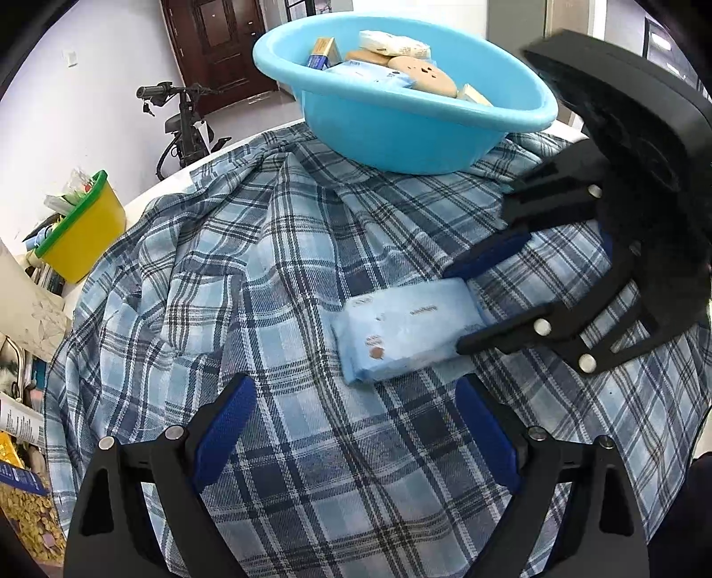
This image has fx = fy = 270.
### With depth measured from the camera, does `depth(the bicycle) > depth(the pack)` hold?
yes

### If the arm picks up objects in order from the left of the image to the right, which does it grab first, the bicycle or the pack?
the bicycle

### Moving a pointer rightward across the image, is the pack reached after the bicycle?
yes

